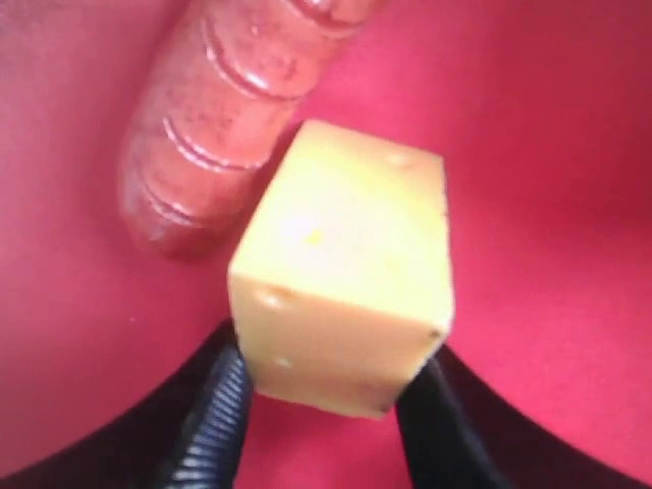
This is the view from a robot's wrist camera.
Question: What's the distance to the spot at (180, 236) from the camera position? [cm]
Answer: ~9.6 cm.

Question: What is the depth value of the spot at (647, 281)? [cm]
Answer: ~10.9 cm.

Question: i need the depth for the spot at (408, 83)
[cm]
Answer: ~10.3 cm.

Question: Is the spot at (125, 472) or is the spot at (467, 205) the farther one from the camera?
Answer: The spot at (467, 205).

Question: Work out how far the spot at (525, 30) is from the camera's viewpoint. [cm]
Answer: ~9.8 cm.

